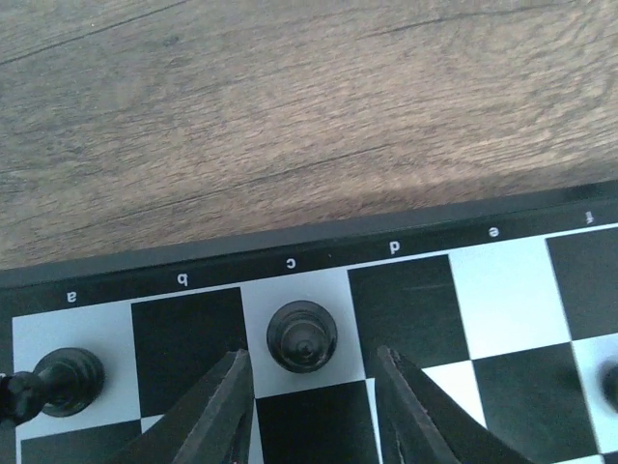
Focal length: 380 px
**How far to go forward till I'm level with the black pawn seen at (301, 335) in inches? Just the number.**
0.4

